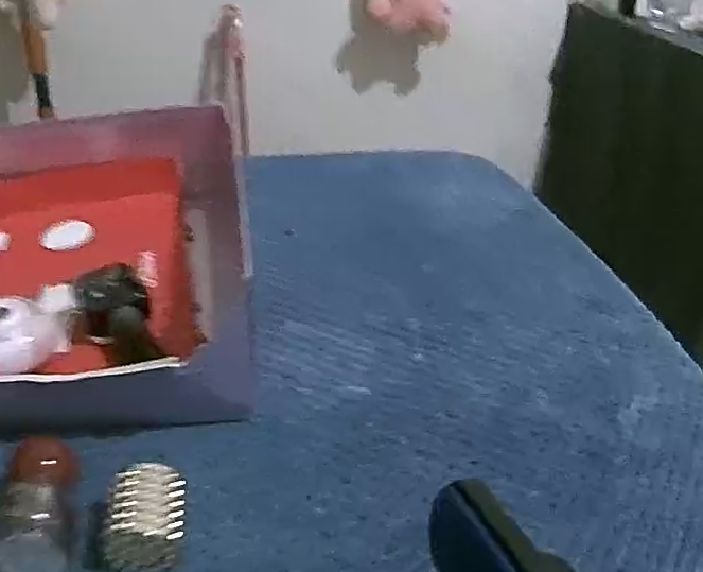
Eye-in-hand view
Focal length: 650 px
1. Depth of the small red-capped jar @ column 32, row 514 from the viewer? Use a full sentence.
The small red-capped jar @ column 32, row 514 lies at roughly 7.0 in from the camera.
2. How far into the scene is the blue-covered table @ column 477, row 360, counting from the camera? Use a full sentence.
The blue-covered table @ column 477, row 360 is at a depth of 12.0 in.
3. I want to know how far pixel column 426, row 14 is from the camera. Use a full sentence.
Measured from the camera, pixel column 426, row 14 is 48.2 in away.
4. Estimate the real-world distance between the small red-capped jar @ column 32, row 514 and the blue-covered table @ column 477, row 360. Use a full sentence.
The Euclidean distance from the small red-capped jar @ column 32, row 514 to the blue-covered table @ column 477, row 360 measures 8.1 in.
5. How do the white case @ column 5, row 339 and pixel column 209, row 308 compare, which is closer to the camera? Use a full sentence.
When the white case @ column 5, row 339 and pixel column 209, row 308 are compared by distance to the camera, the closer is the white case @ column 5, row 339.
